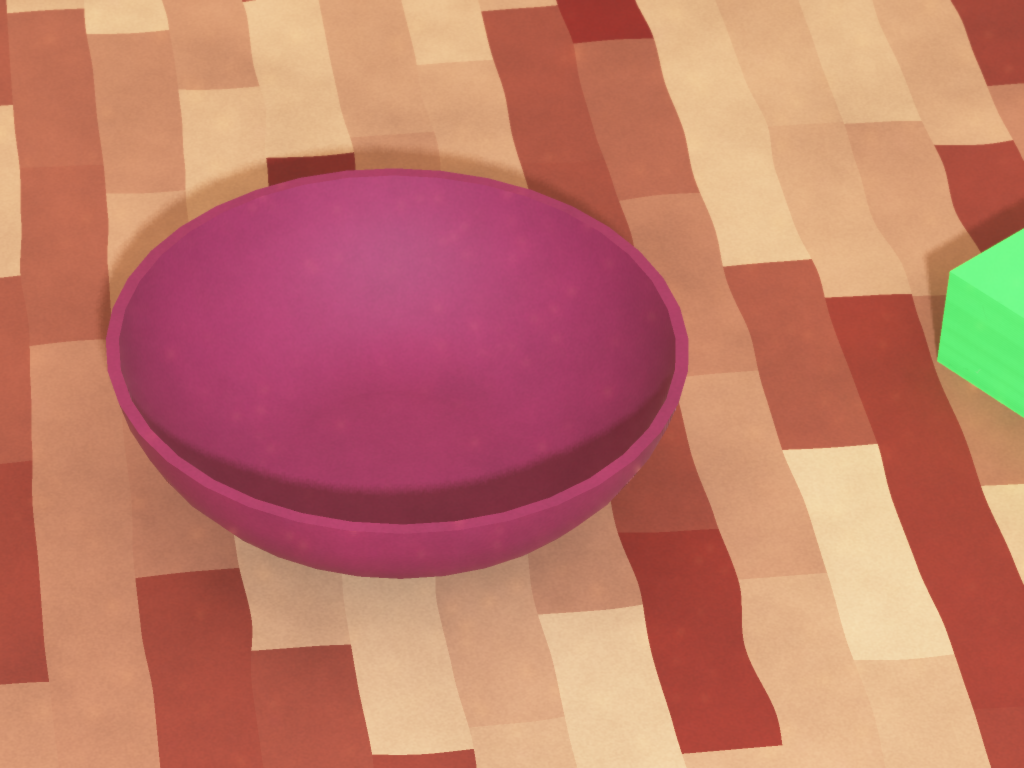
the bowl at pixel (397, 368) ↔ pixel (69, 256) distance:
9.8 cm
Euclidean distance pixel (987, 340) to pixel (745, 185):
10.0 cm
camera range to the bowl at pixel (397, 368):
84.8 cm
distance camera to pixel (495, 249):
84.9 cm
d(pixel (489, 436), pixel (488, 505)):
2.5 cm
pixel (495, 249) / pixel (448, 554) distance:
11.8 cm
